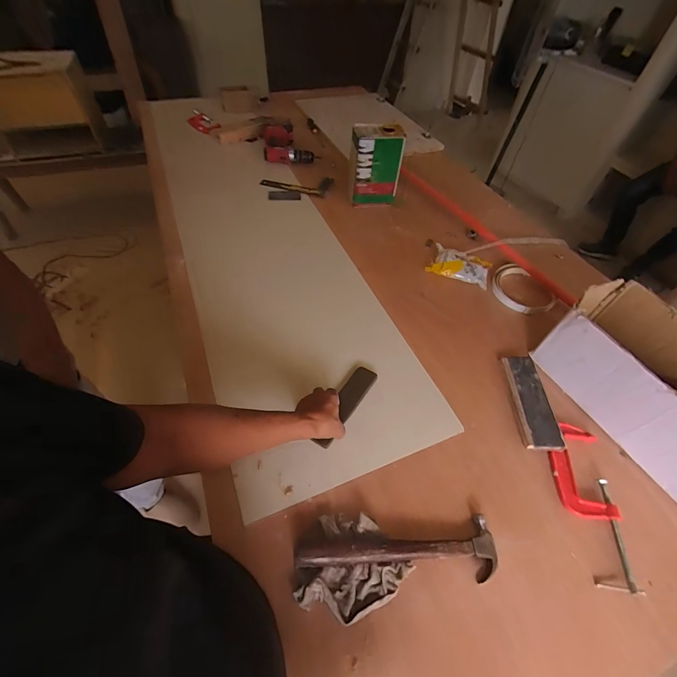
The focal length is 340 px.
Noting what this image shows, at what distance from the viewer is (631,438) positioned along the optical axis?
2.158ft

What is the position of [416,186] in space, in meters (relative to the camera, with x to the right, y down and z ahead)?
(0.266, -0.522, 1.165)

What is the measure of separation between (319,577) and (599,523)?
491 mm

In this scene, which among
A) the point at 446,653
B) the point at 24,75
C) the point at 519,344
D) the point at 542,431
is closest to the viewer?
the point at 446,653

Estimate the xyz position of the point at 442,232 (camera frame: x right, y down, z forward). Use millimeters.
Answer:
(332, -338, 1081)

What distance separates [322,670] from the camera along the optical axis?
464mm

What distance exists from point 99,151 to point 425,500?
2477mm

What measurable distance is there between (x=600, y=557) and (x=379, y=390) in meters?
0.467

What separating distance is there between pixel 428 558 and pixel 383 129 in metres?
1.107

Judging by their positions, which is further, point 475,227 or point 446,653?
point 475,227

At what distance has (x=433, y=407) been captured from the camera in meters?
0.711

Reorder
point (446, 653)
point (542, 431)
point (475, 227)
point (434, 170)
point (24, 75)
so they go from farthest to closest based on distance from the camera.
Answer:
1. point (24, 75)
2. point (434, 170)
3. point (475, 227)
4. point (542, 431)
5. point (446, 653)

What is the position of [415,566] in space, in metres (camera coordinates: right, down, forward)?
(0.123, 0.364, 0.541)

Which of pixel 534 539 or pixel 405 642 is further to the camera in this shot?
pixel 534 539

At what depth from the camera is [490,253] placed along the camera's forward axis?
1.022m

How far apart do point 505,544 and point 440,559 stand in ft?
0.394

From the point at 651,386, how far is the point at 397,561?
530 millimetres

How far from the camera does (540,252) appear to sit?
105.1 cm

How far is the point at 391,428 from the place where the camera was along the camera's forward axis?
70.4 centimetres

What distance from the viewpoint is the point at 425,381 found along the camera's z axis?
73.9 centimetres

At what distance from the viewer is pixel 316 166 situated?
1372 mm

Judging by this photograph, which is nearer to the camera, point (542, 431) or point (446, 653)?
point (446, 653)

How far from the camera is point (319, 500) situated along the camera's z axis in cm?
60.6
